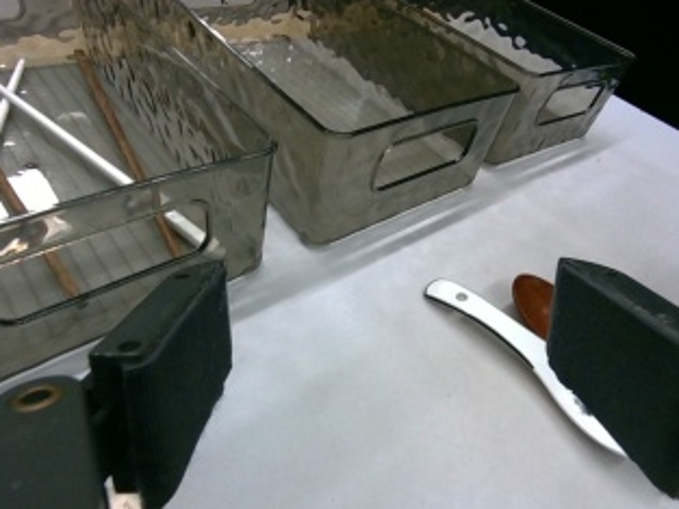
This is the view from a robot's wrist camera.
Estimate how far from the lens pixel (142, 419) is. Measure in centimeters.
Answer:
The depth is 6.6 cm.
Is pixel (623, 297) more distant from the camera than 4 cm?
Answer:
Yes
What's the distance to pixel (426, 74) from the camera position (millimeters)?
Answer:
About 349 mm.
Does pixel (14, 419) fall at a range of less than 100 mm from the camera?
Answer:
Yes
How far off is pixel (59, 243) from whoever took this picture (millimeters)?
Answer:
Estimated at 161 mm.
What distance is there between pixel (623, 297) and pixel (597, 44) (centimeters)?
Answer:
41.2 cm
